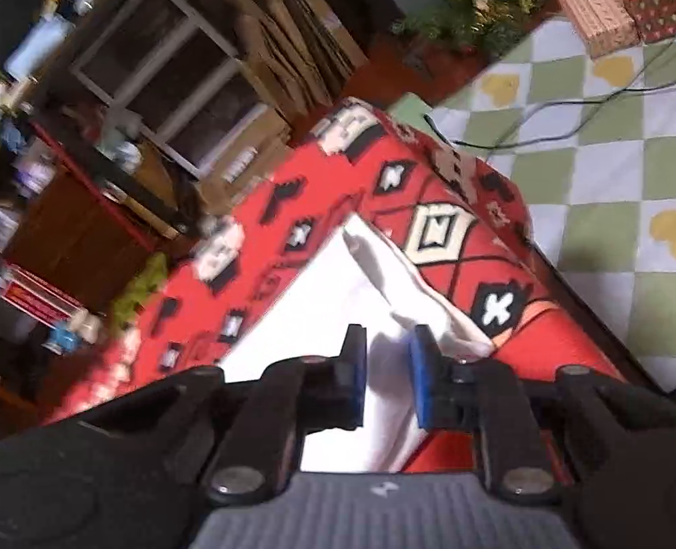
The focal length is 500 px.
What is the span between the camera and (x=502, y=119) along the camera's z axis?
36.96 inches

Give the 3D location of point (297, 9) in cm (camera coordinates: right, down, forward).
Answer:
(-13.1, -74.8, 127.0)

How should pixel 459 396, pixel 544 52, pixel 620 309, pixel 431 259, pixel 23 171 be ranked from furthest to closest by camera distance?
pixel 23 171, pixel 544 52, pixel 620 309, pixel 431 259, pixel 459 396

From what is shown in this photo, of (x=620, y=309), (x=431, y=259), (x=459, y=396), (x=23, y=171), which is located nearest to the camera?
(x=459, y=396)

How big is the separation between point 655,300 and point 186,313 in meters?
0.59

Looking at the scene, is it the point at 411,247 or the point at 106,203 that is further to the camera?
the point at 106,203

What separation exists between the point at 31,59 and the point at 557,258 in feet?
4.52

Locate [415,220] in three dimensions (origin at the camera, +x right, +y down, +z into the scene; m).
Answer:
(0.037, -0.026, 0.234)

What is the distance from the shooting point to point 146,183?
1.47 m

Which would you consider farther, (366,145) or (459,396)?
(366,145)

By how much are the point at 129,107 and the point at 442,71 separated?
1.10 metres

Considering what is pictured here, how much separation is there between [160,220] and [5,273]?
860 mm

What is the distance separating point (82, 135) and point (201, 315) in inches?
51.02

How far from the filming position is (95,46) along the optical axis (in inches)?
55.31

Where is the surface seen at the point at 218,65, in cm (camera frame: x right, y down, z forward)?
(-42.9, -71.3, 157.9)

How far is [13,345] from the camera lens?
2.02m

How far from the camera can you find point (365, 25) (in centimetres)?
143.9

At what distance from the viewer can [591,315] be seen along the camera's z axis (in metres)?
0.65

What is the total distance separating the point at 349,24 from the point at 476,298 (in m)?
1.46

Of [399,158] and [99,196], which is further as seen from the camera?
[99,196]

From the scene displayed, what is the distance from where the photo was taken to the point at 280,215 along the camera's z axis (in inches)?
12.27

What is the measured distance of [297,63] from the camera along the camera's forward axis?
1378 mm

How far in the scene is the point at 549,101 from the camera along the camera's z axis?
2.880 ft
